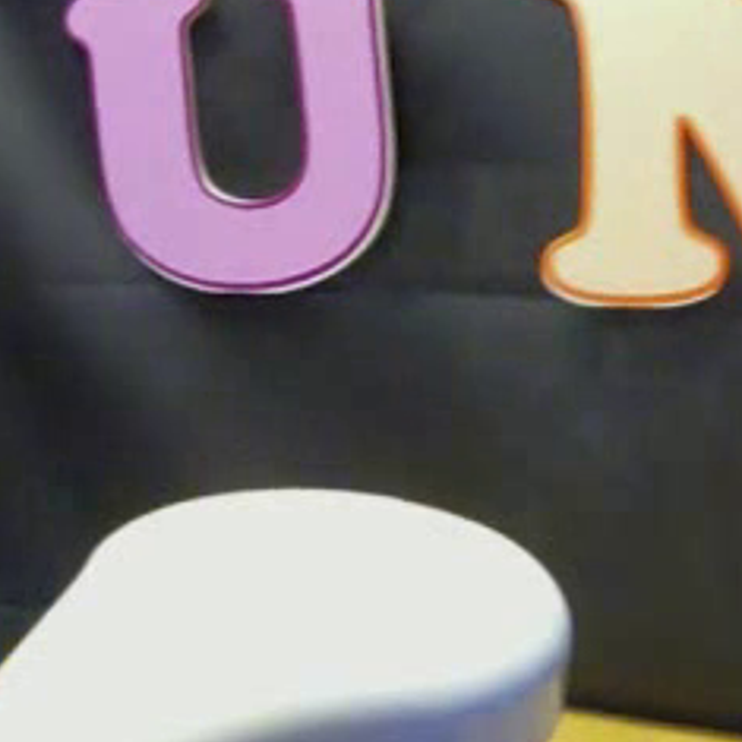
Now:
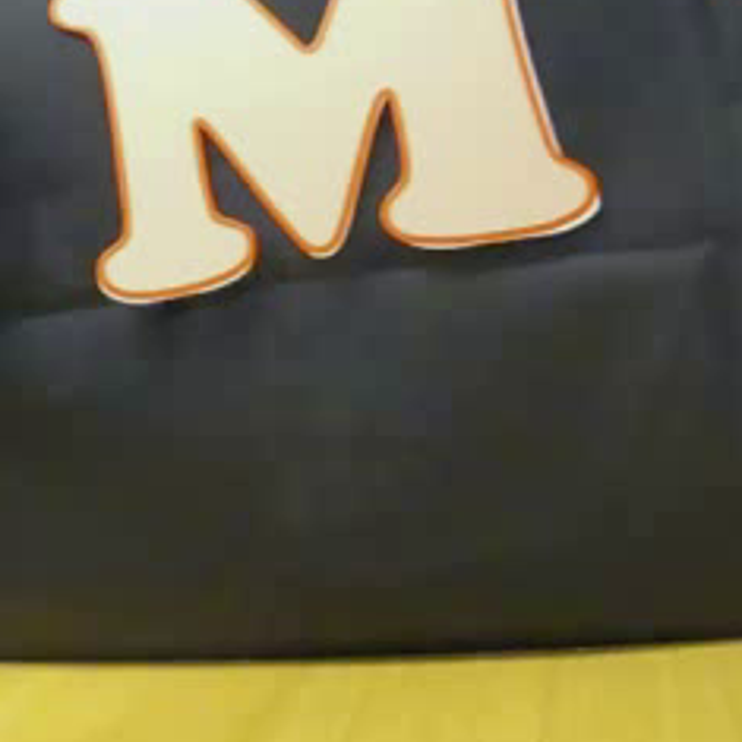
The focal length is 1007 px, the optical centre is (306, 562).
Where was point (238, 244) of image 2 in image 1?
[707, 263]
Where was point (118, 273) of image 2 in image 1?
[566, 266]
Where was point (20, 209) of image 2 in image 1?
[454, 174]
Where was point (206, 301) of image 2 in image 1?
[656, 318]
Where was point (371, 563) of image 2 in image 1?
out of view
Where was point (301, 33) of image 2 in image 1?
out of view
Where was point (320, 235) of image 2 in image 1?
out of view
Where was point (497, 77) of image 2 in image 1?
out of view
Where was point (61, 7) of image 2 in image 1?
out of view
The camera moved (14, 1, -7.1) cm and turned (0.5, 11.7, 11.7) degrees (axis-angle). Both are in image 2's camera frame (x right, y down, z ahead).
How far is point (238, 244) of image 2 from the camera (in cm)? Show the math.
In image 1: (707, 263)
Lens distortion: too large to triangulate
Depth ~ 72.8 cm
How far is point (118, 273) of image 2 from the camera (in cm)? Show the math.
In image 1: (566, 266)
Lens distortion: too large to triangulate
Depth ~ 74.9 cm
